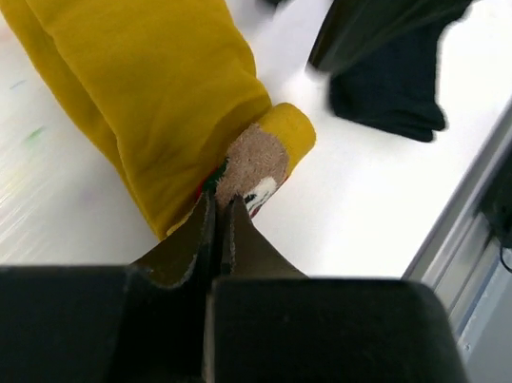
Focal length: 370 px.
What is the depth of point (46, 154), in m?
0.144
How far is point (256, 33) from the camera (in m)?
0.187
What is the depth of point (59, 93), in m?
0.142
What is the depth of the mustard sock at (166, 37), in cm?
15.6
